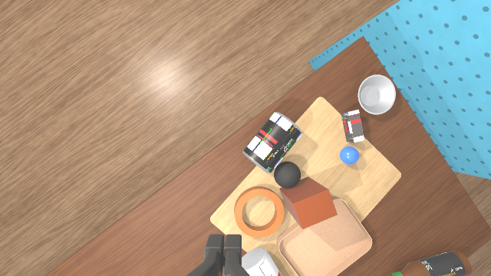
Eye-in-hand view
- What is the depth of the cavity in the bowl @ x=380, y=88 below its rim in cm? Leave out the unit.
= 3
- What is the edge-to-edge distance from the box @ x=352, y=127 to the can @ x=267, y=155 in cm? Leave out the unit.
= 11
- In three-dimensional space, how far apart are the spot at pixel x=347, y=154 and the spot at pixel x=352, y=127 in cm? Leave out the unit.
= 6
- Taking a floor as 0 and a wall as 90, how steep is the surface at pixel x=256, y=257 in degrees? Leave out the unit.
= 89
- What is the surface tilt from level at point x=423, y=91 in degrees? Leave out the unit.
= 90
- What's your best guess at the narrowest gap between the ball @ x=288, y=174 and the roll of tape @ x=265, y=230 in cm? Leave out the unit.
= 2
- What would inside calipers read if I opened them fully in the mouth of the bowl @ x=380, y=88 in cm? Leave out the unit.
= 8
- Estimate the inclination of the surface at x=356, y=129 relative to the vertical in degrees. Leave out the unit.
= 89
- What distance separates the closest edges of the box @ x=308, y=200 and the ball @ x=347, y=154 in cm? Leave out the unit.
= 8
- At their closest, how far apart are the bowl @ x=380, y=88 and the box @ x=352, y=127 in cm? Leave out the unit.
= 1
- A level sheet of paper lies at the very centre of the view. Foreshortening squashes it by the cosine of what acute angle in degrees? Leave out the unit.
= 6
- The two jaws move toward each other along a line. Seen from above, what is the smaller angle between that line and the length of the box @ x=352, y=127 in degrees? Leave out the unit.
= 77
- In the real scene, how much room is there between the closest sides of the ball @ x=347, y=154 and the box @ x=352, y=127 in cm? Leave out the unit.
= 1
